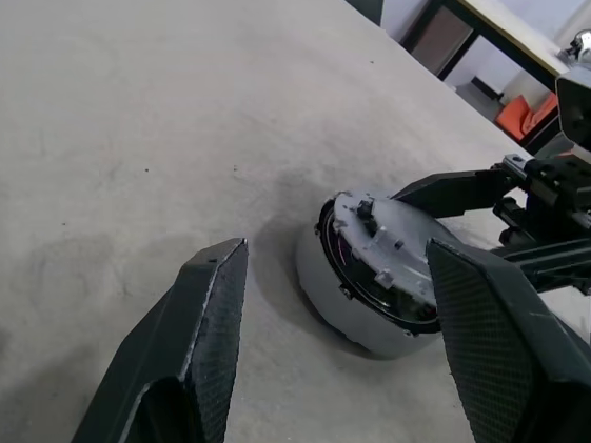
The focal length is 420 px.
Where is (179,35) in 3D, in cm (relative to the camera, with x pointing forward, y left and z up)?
(26.0, 7.4, 11.8)

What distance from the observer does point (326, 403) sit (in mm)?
133

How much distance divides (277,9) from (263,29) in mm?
64

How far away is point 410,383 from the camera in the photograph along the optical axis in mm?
152

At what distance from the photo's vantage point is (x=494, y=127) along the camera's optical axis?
0.45m

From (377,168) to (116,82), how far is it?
0.502 feet

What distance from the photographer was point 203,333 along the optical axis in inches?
2.72

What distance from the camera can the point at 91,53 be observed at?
20.5 centimetres

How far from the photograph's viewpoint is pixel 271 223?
181mm

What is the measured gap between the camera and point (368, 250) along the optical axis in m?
0.15

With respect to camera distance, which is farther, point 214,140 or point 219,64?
point 219,64

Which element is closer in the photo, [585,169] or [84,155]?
[84,155]

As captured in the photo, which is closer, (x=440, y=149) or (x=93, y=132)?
(x=93, y=132)

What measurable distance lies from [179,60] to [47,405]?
19.7 cm

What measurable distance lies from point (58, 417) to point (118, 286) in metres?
0.04

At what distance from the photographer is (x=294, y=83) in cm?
29.0

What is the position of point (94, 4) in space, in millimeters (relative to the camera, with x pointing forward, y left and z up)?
(236, 117, 126)

